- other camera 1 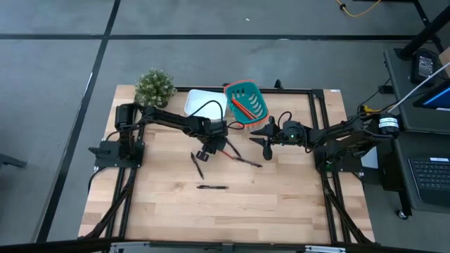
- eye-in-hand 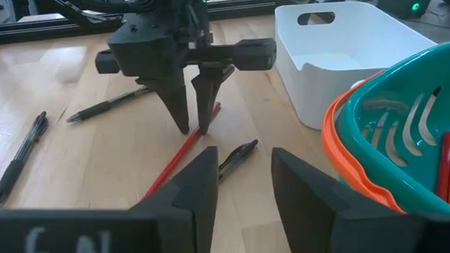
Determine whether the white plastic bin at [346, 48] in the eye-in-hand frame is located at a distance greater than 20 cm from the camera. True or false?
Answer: true
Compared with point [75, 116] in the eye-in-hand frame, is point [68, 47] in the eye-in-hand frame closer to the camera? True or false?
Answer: false
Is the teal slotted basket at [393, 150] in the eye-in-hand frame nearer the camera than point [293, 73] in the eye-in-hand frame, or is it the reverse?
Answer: the teal slotted basket at [393, 150] in the eye-in-hand frame
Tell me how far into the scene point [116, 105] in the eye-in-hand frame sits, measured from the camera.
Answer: 33.7 cm
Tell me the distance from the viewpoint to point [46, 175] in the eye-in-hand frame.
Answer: 25.1 cm
